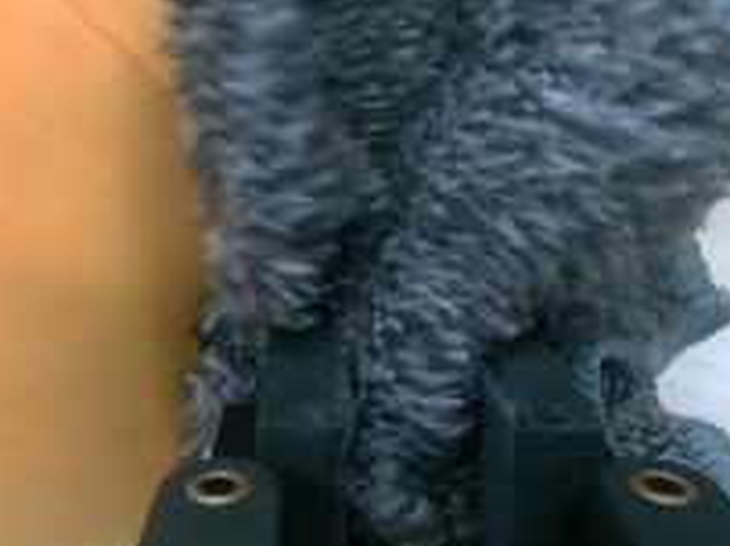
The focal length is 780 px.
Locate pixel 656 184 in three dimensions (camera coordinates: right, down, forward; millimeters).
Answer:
(32, -10, 88)

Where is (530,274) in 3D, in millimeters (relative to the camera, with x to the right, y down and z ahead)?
(18, 0, 88)

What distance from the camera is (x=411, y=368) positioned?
3.38 inches

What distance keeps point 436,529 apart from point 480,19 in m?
0.057

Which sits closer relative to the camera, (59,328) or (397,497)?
(397,497)

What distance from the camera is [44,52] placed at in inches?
3.96

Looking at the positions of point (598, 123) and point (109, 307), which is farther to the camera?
point (109, 307)

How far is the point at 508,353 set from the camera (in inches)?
3.43

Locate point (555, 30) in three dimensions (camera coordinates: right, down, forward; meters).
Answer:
(0.020, -0.026, 0.086)

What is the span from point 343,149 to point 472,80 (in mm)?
16

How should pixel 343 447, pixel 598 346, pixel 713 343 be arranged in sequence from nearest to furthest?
pixel 343 447
pixel 598 346
pixel 713 343

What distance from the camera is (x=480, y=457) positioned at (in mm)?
85

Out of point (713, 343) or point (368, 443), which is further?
point (713, 343)

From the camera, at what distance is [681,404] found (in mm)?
156

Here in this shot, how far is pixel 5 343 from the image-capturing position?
0.107 metres

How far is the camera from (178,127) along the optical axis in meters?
0.090

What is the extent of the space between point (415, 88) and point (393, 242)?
0.058 feet

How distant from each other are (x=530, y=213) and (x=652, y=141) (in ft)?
0.048

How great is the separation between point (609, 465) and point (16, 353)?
81 millimetres

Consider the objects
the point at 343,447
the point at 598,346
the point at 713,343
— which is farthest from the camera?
the point at 713,343

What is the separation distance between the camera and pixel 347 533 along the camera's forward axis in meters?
0.083

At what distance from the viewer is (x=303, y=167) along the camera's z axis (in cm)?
8.5

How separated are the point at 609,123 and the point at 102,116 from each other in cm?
6.0
